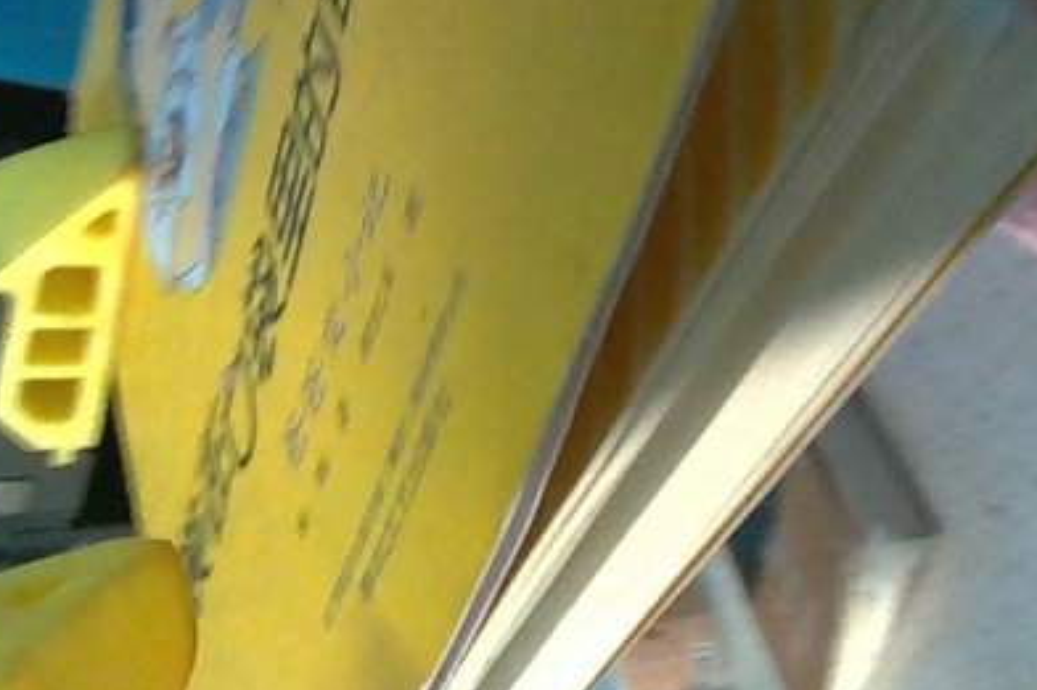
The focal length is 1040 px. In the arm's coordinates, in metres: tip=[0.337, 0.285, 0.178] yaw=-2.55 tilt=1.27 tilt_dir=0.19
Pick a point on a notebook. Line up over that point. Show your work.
Notebook: pixel (570, 130)
Going straight down, the gripper lands at: (656, 590)
Gap right in the image ~ 0.008 m (measured in the arm's xy plane; from this camera angle, the point appears left of the landing spot)
Gap up in the image ~ 0.041 m
Image right, in the arm's axes = (cos(yaw), sin(yaw)) = (cos(-2.55), sin(-2.55)) = (-0.830, -0.558)
Image up, in the arm's axes = (-sin(yaw), cos(yaw)) = (0.558, -0.830)
Move = gap right * image right + gap up * image up = 0.008 * (-0.830, -0.558) + 0.041 * (0.558, -0.830) = (0.016, -0.038) m
Target = tip + move = (0.337, 0.285) + (0.016, -0.038) = (0.353, 0.247) m
Distance to move = sqrt(0.016**2 + (-0.038)**2) = 0.041 m
Already lined up (within 0.02 m)? 0.041 >= 0.02, so no
